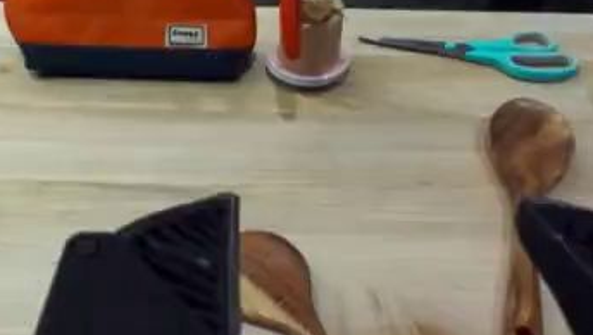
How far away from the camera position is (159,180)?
1.659 feet

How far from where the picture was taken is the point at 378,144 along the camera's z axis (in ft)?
1.809

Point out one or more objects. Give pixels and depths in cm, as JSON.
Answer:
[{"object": "orange pencil case", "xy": [131, 16], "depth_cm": 56.1}]

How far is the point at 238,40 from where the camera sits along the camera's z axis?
0.584m

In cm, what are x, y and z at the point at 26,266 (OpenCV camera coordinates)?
(-19.4, 7.1, 43.7)

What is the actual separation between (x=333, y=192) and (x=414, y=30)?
25.6 centimetres

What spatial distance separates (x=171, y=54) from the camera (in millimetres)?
579

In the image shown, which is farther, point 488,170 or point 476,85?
point 476,85

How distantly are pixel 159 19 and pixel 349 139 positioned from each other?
0.204 metres

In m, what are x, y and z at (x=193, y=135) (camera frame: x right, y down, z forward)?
(-0.090, -0.028, 0.545)

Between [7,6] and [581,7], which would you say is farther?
[581,7]

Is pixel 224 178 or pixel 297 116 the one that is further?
pixel 297 116

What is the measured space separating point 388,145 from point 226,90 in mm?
160

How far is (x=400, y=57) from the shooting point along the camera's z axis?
64.2 cm

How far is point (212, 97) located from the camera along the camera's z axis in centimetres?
58.2

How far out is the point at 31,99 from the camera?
0.567 m

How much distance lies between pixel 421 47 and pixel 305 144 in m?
0.186

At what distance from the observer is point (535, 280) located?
443 millimetres
